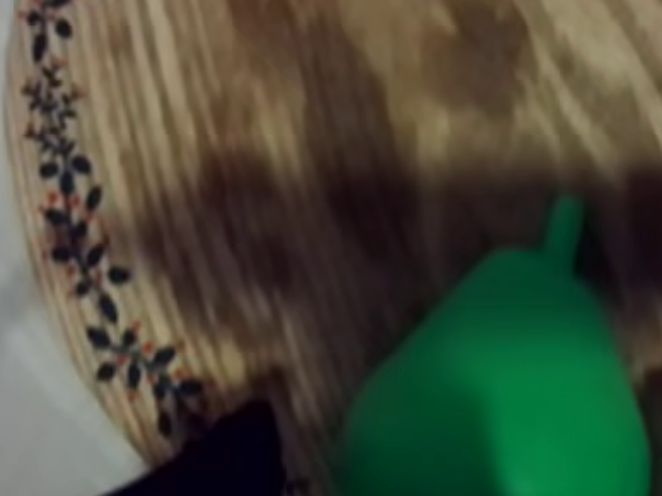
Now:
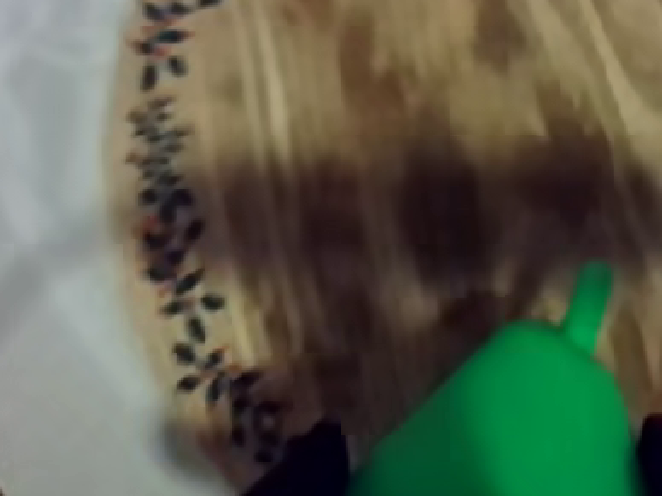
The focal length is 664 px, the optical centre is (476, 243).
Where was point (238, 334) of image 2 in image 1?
[148, 307]
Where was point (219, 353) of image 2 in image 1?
[132, 332]
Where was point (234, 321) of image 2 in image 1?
[143, 293]
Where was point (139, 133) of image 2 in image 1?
[35, 105]
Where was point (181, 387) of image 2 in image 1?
[101, 377]
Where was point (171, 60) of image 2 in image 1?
[59, 23]
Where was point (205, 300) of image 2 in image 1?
[111, 274]
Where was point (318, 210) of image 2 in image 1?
[216, 152]
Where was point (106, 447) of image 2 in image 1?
[44, 458]
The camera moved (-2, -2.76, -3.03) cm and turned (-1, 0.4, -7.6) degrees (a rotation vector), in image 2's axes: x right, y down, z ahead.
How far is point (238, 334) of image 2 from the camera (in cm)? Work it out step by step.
In image 1: (148, 307)
Lens distortion: too large to triangulate
Depth by eye ≈ 20.6 cm
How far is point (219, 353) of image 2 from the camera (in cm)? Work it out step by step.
In image 1: (132, 332)
Lens distortion: too large to triangulate
Depth by eye ≈ 20.7 cm
